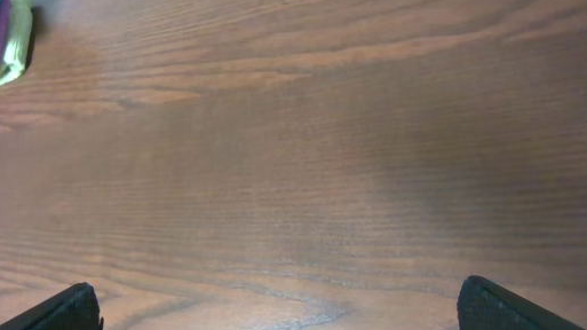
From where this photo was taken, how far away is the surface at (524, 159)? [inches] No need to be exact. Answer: 9 inches
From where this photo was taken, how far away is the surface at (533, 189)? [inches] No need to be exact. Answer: 9 inches
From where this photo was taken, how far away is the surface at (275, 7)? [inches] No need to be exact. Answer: 14 inches
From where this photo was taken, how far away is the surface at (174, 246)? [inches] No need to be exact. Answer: 12 inches
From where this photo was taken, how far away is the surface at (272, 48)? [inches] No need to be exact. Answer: 13 inches
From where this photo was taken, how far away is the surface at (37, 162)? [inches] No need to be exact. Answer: 15 inches
